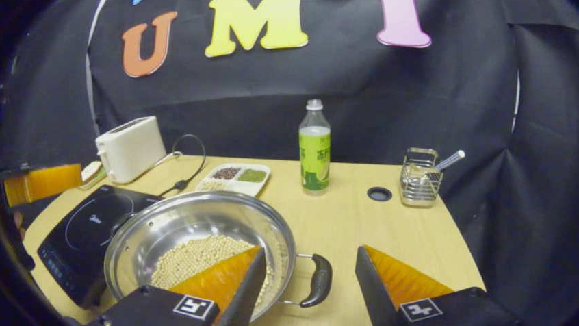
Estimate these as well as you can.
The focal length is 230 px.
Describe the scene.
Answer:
A light wooden table stands in front of a black cloth backdrop with colourful letters on it. On the table are a metal pot holding pale beans, a black cooktop, a white toaster, a divided dish, a bottle with a green label and a small glass container in a wire rack. Two orange-and-black gripper fingers reach in from the bottom of the view.
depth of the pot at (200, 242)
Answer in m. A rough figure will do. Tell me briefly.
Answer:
Around 0.32 m.
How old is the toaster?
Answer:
Can't tell from the photo.
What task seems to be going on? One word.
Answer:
Cooking
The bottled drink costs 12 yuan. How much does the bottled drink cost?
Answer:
The bottled drink costs 12 yuan.
